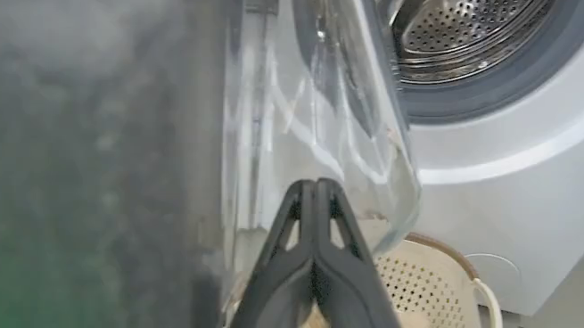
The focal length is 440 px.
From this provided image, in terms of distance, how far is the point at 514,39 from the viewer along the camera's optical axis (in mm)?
488

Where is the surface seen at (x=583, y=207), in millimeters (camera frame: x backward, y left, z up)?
(-520, -366, -55)

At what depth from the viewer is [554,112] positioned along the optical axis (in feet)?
1.568

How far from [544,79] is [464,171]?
0.472 feet

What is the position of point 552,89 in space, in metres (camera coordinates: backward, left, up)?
(-0.466, -0.290, 0.083)

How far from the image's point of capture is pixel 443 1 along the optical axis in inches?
30.49

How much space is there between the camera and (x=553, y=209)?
0.532 m

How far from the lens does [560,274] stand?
594 mm

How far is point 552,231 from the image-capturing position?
0.553 metres

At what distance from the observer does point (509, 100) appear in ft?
1.595

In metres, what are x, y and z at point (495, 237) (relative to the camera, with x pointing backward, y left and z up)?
(-0.581, -0.279, -0.102)

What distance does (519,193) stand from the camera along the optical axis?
0.530 metres

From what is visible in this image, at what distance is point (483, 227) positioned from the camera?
1.885 feet
